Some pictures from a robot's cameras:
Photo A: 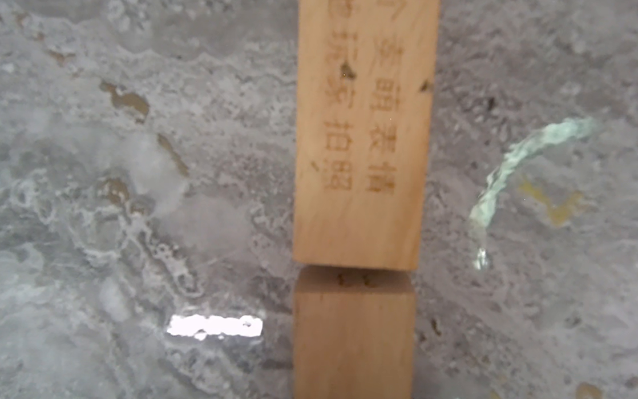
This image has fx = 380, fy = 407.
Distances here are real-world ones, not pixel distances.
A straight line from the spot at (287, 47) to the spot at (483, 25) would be 4 cm long.
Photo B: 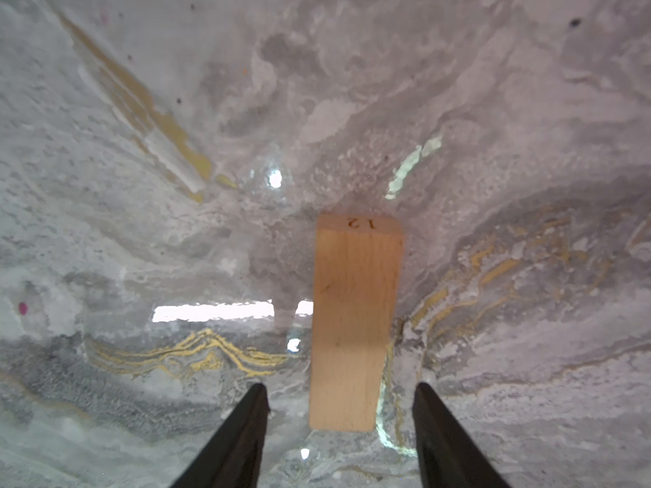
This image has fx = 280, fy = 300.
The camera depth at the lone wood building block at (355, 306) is 8 cm.
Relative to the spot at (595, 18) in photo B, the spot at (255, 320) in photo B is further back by 4 cm.
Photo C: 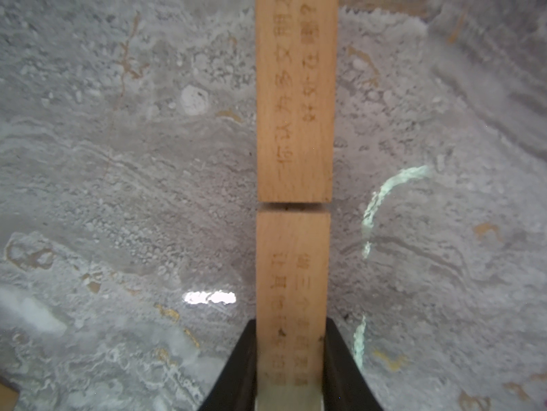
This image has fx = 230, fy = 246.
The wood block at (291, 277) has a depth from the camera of 8 cm.
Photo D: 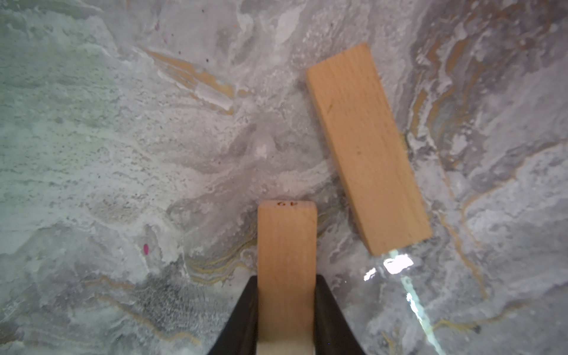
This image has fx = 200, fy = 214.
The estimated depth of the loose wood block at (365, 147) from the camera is 8 cm.
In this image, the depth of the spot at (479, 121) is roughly 9 cm.
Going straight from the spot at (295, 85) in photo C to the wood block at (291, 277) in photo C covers 6 cm.
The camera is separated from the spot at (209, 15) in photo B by 7 cm.
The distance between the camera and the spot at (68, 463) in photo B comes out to 14 cm.
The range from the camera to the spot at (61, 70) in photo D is 10 cm.
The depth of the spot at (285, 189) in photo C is 7 cm.
